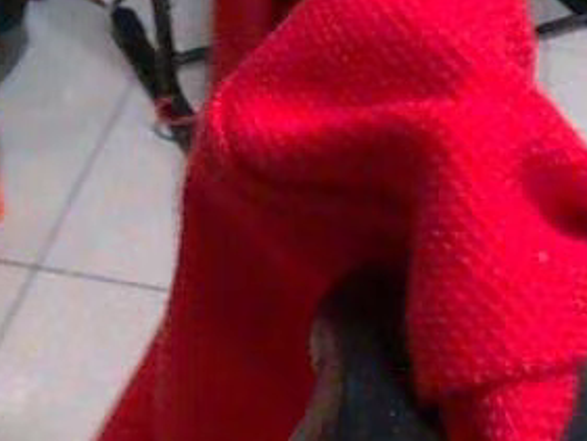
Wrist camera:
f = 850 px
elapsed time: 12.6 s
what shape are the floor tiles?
square or rectangular
What's the distance from my viewpoint to the red shirt located at [393, 166]?
Depth: 7.6 centimetres.
Tell me if the point at [61, 145] is nearer to the camera than 73 centimetres.
No.
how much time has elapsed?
12.6 s
what's the real distance the red shirt located at [393, 166] to the point at [239, 207]
Roughly 2.4 centimetres.
Need depth of the point at [239, 207] from the camera.
Estimated at 9.5 centimetres.
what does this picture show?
it's a close-up of crumpled red cloth hanging above a light tiled floor, with a dark object poking in at the bottom.
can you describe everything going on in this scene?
a bunched and folded piece of bright red textured fabric hangs across most of the view, with a dark object partly tucked beneath it. behind it there's a pale tiled floor with dark grout lines. some thin black legs or bars, one with a bit of reddish string or wire around it, show near the top.
